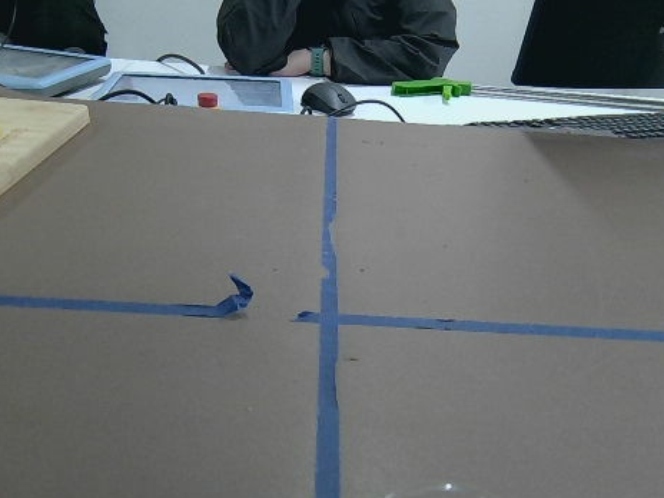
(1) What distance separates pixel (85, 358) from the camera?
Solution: 12.6 inches
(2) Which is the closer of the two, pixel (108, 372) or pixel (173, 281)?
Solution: Pixel (108, 372)
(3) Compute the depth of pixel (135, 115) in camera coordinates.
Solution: 26.6 inches
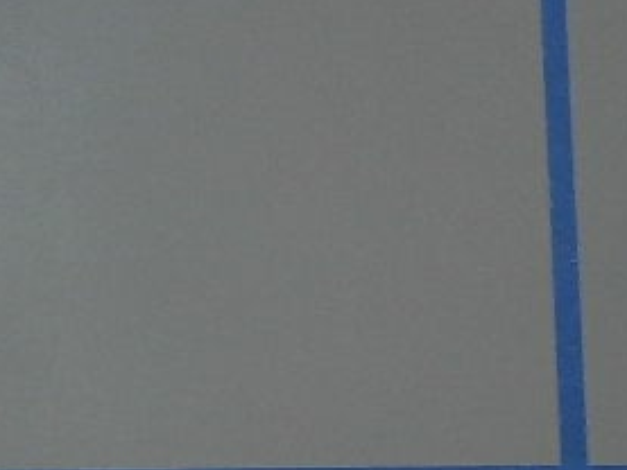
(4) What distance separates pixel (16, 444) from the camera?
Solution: 16.2 inches
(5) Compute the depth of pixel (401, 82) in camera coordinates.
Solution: 16.5 inches
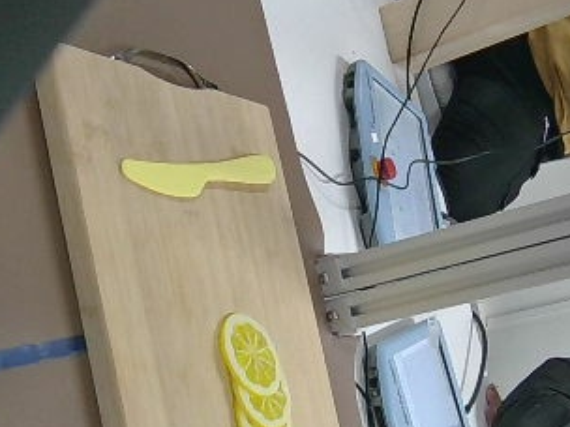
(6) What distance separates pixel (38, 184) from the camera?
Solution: 19.2 inches
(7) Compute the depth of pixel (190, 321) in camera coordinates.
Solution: 21.1 inches
